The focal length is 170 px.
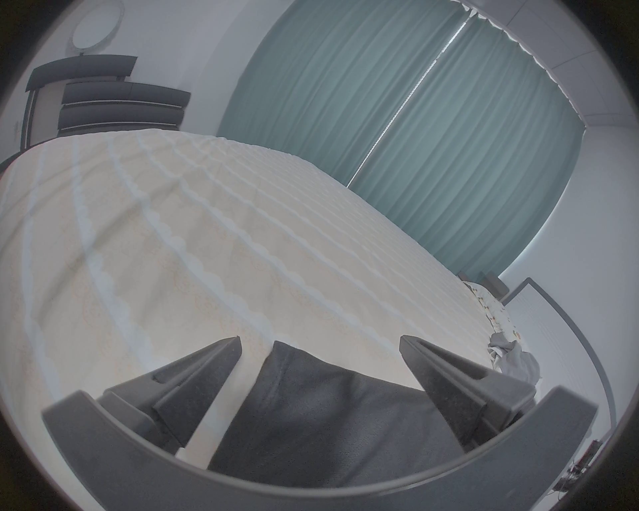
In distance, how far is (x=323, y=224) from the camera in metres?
0.37

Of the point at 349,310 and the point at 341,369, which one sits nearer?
the point at 341,369

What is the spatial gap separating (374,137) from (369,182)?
1.243ft

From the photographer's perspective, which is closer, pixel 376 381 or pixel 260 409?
pixel 260 409

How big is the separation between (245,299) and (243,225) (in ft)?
0.38

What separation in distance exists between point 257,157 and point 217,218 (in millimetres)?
458

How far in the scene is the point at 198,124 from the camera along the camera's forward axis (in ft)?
4.44

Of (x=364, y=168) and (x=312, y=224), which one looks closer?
(x=312, y=224)

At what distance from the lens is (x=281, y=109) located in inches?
52.26

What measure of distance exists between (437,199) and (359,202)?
868mm

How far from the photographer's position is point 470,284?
3.469 ft

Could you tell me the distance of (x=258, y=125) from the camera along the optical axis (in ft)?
4.78

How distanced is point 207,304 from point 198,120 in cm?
225.8

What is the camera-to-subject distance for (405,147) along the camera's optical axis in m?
1.16

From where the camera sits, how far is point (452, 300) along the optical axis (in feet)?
1.70

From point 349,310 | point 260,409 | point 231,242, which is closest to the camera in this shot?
point 260,409

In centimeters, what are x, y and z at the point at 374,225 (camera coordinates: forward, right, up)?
(64.5, 21.2, 11.8)

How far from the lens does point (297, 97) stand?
4.072 ft

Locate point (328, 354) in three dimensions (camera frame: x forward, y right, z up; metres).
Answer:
(0.149, 0.009, -0.093)

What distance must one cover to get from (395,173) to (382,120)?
0.45 m

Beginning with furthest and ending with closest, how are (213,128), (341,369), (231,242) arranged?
1. (213,128)
2. (231,242)
3. (341,369)

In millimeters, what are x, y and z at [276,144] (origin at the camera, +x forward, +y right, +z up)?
(1486, -417, 1091)

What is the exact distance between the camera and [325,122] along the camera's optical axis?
4.198ft
